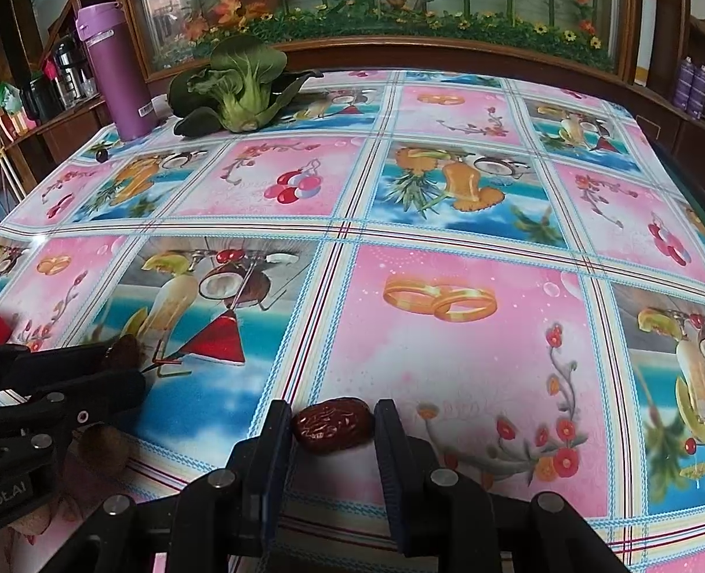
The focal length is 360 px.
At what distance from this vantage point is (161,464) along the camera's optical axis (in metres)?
0.113

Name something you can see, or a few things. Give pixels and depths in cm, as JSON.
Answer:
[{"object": "wrinkled red date", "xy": [334, 426], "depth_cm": 11.1}, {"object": "tabletop", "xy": [453, 367], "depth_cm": 13.9}]

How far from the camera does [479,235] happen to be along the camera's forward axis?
19.6 centimetres

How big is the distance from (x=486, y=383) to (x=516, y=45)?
124.6 cm

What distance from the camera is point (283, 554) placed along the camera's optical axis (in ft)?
0.300

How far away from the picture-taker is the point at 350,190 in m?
0.233

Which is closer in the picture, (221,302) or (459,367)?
(459,367)

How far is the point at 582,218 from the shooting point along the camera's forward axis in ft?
0.684

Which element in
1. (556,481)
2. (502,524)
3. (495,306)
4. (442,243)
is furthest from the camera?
(442,243)

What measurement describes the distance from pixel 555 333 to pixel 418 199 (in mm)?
119

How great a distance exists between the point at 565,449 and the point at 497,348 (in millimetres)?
53

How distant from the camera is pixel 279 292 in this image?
0.569 feet

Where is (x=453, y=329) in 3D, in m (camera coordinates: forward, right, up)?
(0.152, 0.044, -0.018)

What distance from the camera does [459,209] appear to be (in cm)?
21.4

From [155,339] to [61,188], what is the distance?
0.352m

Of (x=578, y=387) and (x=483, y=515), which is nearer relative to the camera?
(x=483, y=515)

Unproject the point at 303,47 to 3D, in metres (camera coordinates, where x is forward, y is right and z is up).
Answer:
(0.967, -0.145, 0.784)

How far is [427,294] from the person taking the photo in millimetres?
166
